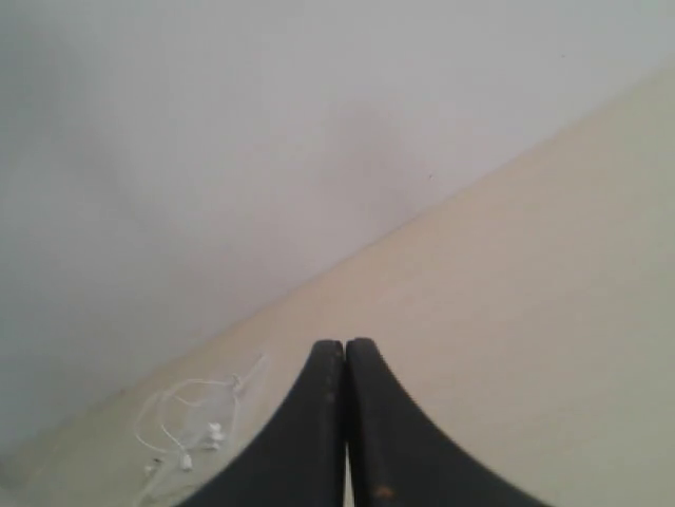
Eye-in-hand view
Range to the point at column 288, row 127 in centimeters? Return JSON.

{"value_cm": 70.3}

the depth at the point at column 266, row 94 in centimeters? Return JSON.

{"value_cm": 68.4}

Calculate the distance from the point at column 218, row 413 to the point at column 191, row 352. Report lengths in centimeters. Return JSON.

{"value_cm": 27.8}

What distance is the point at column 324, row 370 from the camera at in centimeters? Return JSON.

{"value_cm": 9.9}

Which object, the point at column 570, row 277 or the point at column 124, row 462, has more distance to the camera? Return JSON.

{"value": "point at column 124, row 462"}

